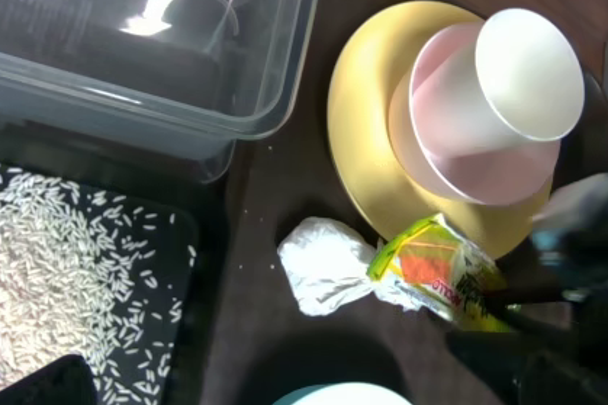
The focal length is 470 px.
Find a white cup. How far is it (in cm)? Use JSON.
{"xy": [498, 100], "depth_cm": 25.1}
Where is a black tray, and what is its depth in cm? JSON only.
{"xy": [57, 154], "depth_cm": 24.7}
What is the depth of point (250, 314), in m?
0.27
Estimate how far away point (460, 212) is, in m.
0.33
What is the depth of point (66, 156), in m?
0.25
